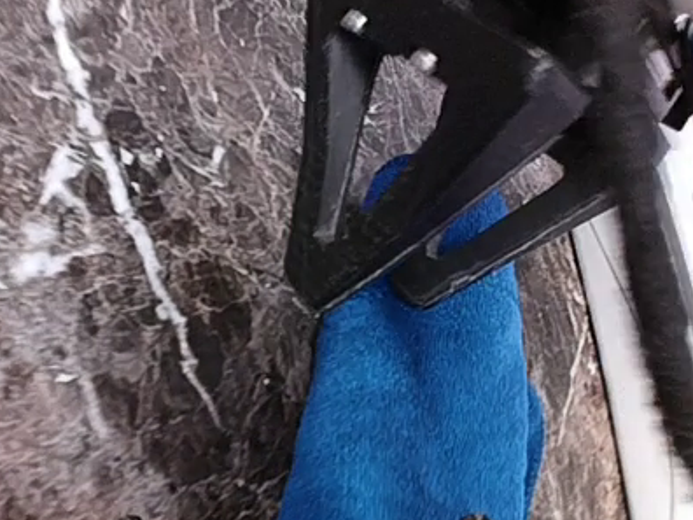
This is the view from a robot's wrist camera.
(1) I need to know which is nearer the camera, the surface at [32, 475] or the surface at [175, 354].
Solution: the surface at [32, 475]
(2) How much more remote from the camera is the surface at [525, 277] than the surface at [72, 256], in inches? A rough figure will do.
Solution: approximately 6 in
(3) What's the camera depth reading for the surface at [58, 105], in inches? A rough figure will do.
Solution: approximately 6 in
